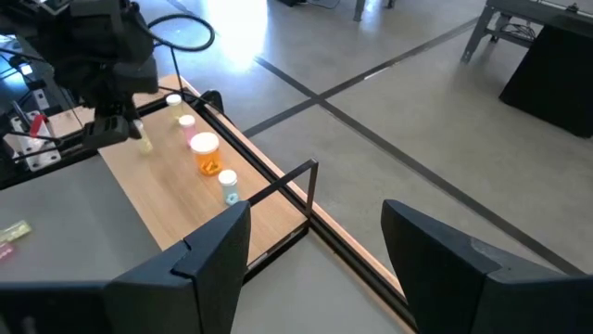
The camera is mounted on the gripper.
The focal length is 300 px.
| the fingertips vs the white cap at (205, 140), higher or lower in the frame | lower |
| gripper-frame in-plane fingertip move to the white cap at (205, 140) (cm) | left 15.8, then down 7.5 |
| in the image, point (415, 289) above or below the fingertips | below |
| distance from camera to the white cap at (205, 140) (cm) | 49.2 |
